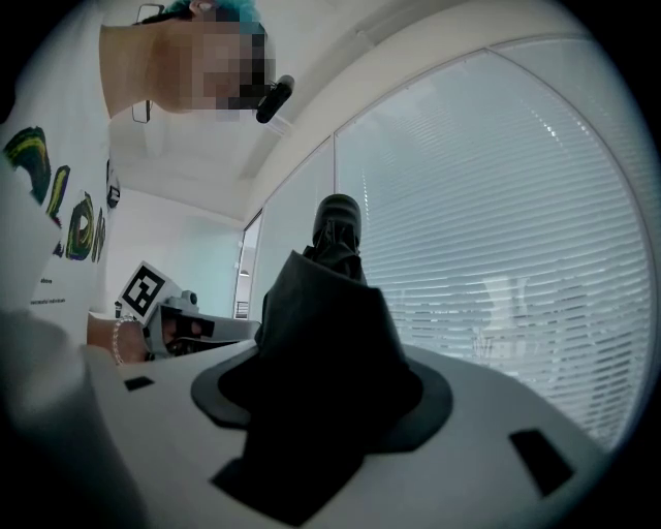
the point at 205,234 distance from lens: 198 centimeters.
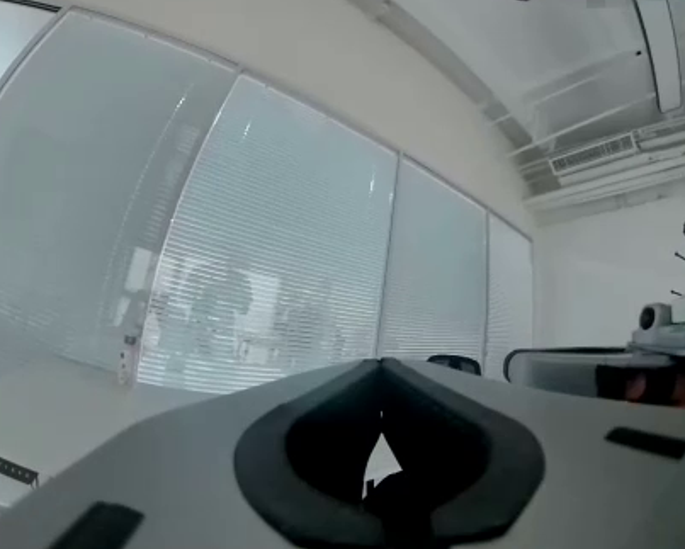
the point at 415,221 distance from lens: 167 centimeters.
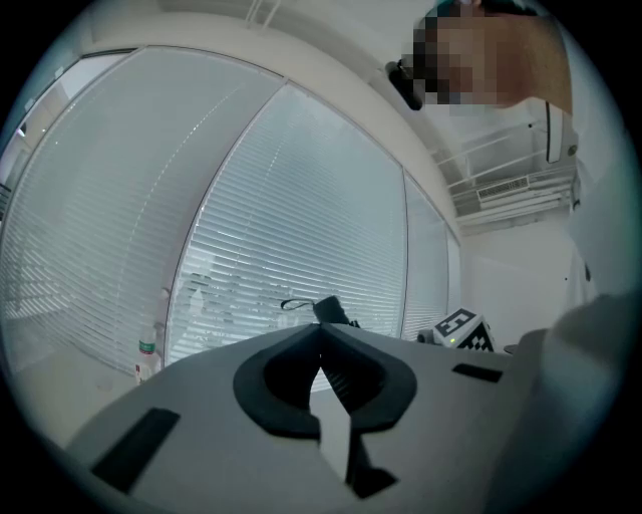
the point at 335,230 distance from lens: 65 centimeters.
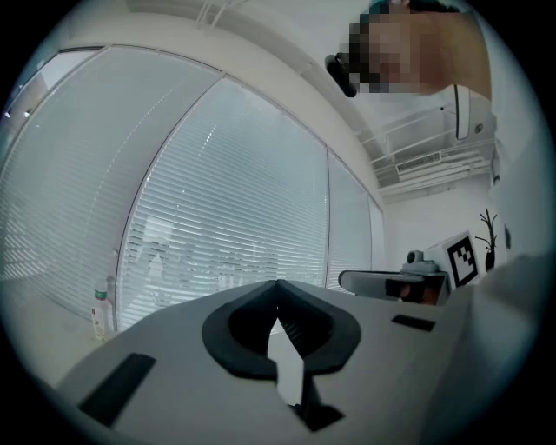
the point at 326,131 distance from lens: 131 centimeters.
